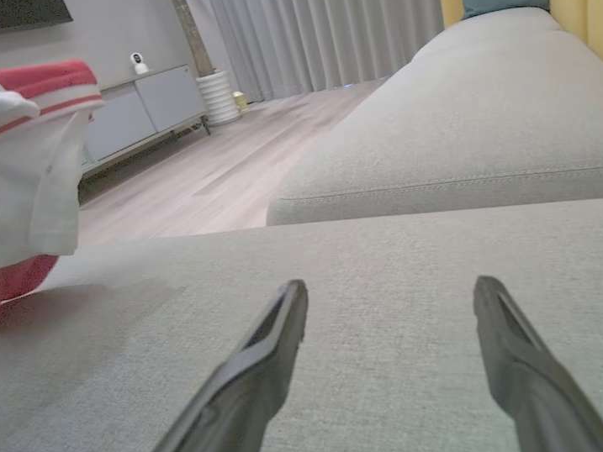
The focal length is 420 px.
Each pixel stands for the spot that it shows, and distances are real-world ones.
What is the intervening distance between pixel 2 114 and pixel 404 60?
11.681 feet

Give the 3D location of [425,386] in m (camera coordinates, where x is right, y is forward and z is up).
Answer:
(0.051, 0.164, -0.068)

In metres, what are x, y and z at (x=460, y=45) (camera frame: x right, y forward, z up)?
(0.484, 1.245, 0.556)

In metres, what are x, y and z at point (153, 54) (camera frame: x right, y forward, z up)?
(-1.037, 3.323, 1.228)

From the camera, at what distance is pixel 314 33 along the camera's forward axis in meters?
3.676

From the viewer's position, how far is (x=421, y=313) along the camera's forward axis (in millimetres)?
207

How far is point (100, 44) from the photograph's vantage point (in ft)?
9.757

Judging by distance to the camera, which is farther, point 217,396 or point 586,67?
point 586,67

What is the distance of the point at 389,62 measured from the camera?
3512 millimetres

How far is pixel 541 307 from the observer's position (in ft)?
0.592

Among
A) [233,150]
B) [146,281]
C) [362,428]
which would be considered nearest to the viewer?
[362,428]

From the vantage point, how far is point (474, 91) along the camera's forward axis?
25.79 inches

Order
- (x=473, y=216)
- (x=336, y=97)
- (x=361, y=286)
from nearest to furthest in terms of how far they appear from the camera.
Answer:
(x=361, y=286) < (x=473, y=216) < (x=336, y=97)

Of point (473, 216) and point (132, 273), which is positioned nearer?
point (473, 216)

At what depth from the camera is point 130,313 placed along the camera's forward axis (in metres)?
0.320

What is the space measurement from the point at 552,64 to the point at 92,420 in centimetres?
86.0

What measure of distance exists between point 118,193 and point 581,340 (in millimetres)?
2512

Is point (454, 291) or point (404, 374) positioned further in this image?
point (454, 291)

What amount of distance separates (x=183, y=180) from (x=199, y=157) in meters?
0.423

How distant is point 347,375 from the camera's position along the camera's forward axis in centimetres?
18.6

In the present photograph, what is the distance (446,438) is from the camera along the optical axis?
5.55 inches

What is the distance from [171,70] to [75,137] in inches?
113.03

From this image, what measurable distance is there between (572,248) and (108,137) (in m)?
2.678
